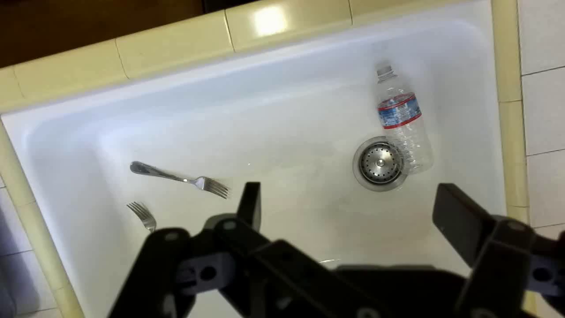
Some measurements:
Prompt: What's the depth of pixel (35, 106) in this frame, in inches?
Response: 19.2 inches

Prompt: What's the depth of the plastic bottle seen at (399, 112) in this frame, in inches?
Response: 21.7 inches

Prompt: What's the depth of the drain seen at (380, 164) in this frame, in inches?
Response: 24.9 inches

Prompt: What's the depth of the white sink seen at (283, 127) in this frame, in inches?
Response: 24.4 inches

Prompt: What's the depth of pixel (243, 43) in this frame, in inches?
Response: 17.0 inches

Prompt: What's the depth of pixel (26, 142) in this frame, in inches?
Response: 19.9 inches

